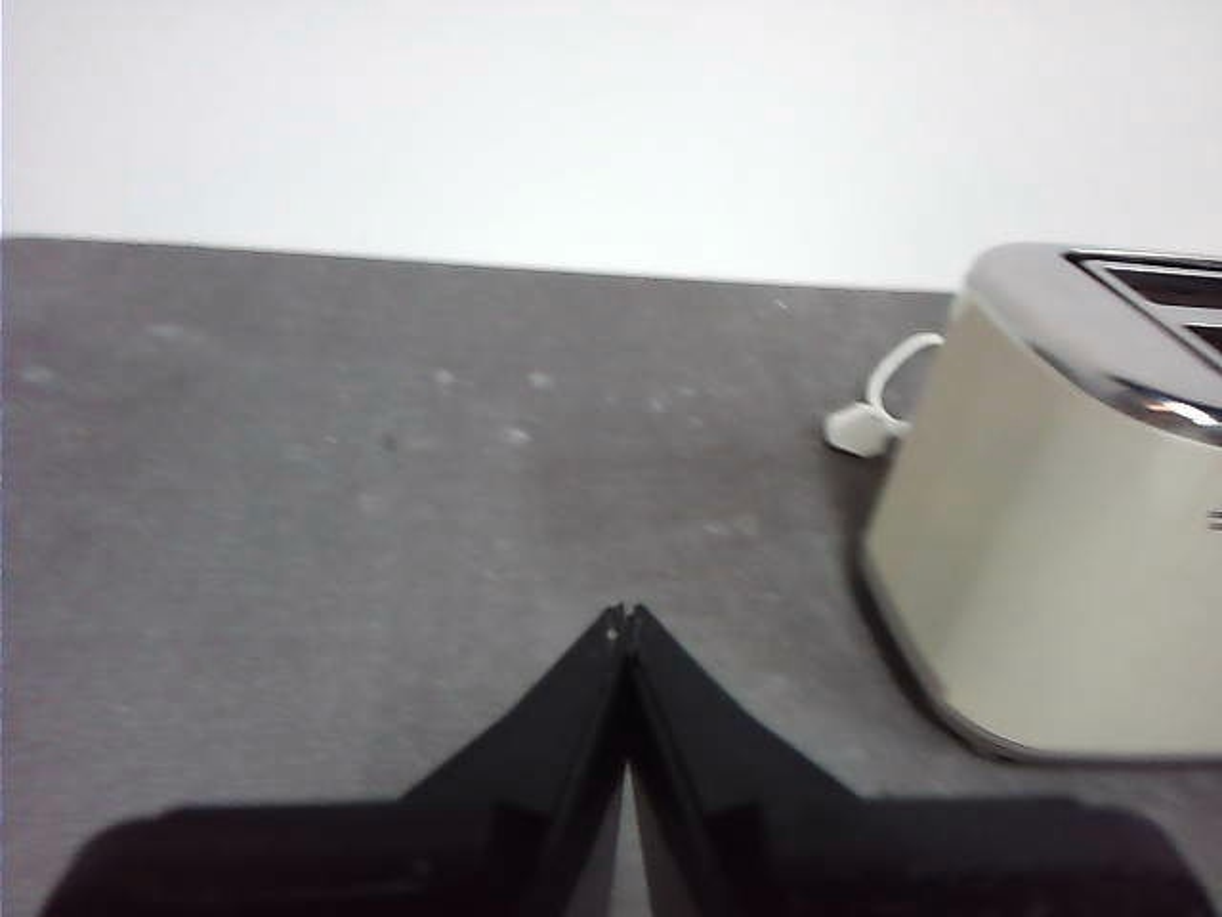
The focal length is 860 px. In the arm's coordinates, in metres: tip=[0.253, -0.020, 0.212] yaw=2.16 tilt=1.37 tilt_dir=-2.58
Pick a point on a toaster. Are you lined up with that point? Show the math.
Toaster: pixel (1049, 535)
Where the gripper would land if lowered vertically: below the image
Gap right in the image ≈ 0.162 m
Gap up in the image ≈ 0.160 m
Image right, in the arm's axes = (cos(yaw), sin(yaw)) = (cos(2.16), sin(2.16)) = (-0.556, 0.831)
Image up, in the arm's axes = (-sin(yaw), cos(yaw)) = (-0.831, -0.556)
Move = gap right · image right + gap up · image up = 0.162 · (-0.556, 0.831) + 0.160 · (-0.831, -0.556) = (-0.223, 0.046) m
Goal = tip + move = (0.253, -0.020) + (-0.223, 0.046) = (0.030, 0.026) m
Length of the move = √((-0.223)² + 0.046²) = 0.228 m
Lined up (within 0.02 m)? 0.228 ≥ 0.02, so no
